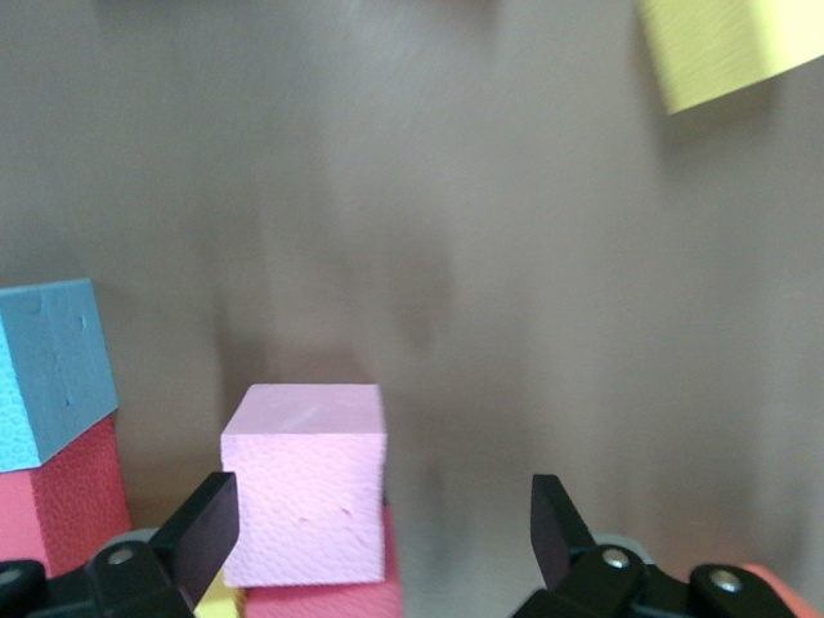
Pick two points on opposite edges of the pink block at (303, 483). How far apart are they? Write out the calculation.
Real span ~ 8.0 cm
Edge pixels: (303, 385), (303, 583)
Span in the image = 583 - 385 = 198 px
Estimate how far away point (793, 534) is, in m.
0.29
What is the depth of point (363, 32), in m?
0.21
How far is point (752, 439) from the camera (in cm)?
27.2
